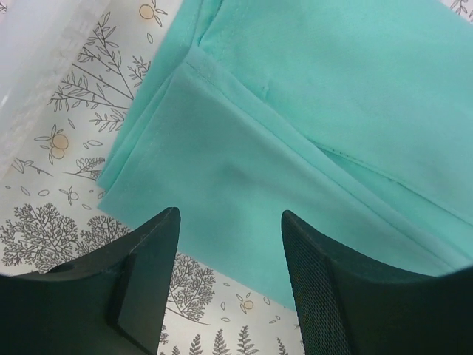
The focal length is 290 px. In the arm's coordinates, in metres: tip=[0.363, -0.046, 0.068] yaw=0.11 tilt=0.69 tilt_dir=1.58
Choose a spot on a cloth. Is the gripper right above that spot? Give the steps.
Cloth: pixel (326, 111)
Where the gripper would land: (223, 193)
Gap right in the picture: about 0.066 m
Gap up in the picture: about 0.055 m
Picture right, in the arm's axes = (cos(yaw), sin(yaw)) = (cos(0.11), sin(0.11)) = (0.994, 0.110)
Picture up, in the arm's axes = (-sin(yaw), cos(yaw)) = (-0.110, 0.994)
Move = gap right * picture right + gap up * picture up = 0.066 * (0.994, 0.110) + 0.055 * (-0.110, 0.994) = (0.060, 0.062) m
Target = tip + move = (0.363, -0.046) + (0.060, 0.062) = (0.423, 0.016) m
Distance to move = sqrt(0.060^2 + 0.062^2) = 0.086 m
Lined up (within 0.02 m)? 0.086 >= 0.02, so no
